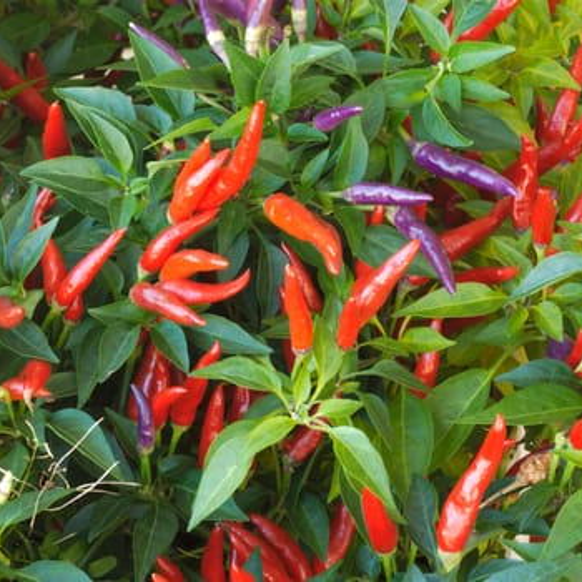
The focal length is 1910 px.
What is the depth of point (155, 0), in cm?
94.7
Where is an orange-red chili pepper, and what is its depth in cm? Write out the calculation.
Position in the image: (238, 160)
Edge pixels: (210, 208), (265, 102)
Span in pixels = √((265 - 210)² + (208 - 102)²) = 119 px
Real span ≈ 4.4 cm
Depth = focal length × real span / span in pixels = 1910 × 4.4 / 119 = 70.6 cm
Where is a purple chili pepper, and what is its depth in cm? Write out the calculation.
Position in the image: (459, 168)
Edge pixels: (408, 145), (517, 193)
Span in pixels = √((517 - 408)² + (193 - 145)²) = 119 px
Real span ≈ 4.7 cm
Depth = focal length × real span / span in pixels = 1910 × 4.7 / 119 = 75.4 cm
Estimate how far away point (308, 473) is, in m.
0.77
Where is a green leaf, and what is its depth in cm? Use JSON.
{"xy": [534, 406], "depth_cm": 72.1}
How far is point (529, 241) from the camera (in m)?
0.78
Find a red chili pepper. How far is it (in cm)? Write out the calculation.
Position in the image: (471, 491)
Edge pixels: (443, 551), (503, 418)
Span in pixels = √((503 - 443)² + (551 - 418)²) = 146 px
Real span ≈ 5.3 cm
Depth = focal length × real span / span in pixels = 1910 × 5.3 / 146 = 69.3 cm
